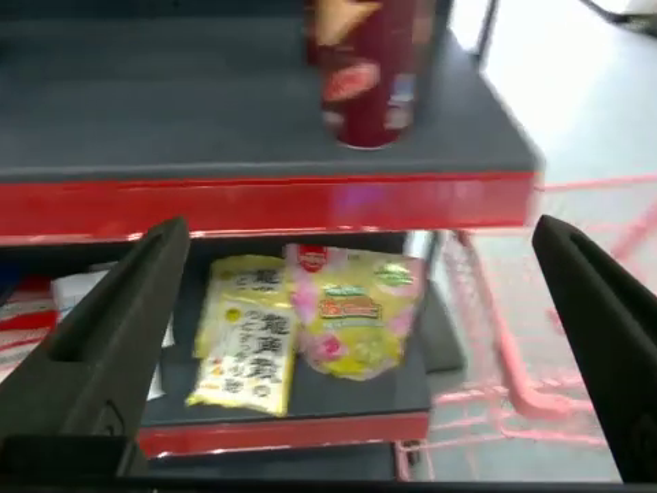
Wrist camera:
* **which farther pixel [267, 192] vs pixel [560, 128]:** Pixel [560, 128]
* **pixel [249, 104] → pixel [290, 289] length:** 28 centimetres
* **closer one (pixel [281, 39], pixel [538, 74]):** Pixel [281, 39]
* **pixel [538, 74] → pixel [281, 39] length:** 268 centimetres
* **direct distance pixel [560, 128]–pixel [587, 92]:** 44 centimetres
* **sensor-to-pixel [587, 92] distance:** 256 centimetres
